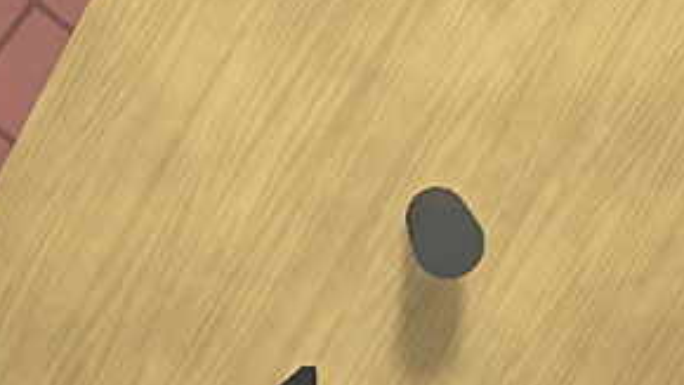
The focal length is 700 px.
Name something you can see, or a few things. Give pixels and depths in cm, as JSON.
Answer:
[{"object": "cylinder", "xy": [444, 232], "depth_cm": 26.7}]

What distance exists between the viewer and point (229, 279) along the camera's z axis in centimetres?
32.2

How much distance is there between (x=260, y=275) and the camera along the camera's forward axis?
32.1 cm

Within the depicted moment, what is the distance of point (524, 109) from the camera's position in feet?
0.993

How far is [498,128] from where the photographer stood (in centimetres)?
30.5

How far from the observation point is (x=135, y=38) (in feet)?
0.996
